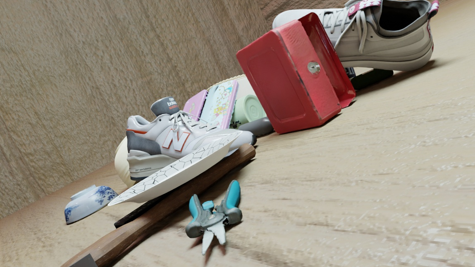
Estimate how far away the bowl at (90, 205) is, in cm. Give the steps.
Opposite edges: (65, 220), (117, 194)
Physical size across the line of sight ≈ 12.3 cm
Size in the image = √((117 - 65)² + (220 - 194)²) = 58 px
Focal length ≈ 380 px
Distance = focal length × physical size / size in the image = 380 × 12.3 / 58 = 80.6 cm
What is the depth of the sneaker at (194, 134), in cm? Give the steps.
Opposite edges: (130, 175), (255, 136)
Physical size across the line of sight ≈ 22.1 cm
Size in the image = √((255 - 130)² + (175 - 136)²) = 131 px
Distance = focal length × physical size / size in the image = 380 × 22.1 / 131 = 64.1 cm
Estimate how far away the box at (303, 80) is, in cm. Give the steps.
Opposite edges: (273, 29), (321, 125)
Physical size across the line of sight ≈ 16.8 cm
Size in the image = √((321 - 273)² + (125 - 29)²) = 107 px
Distance = focal length × physical size / size in the image = 380 × 16.8 / 107 = 59.7 cm
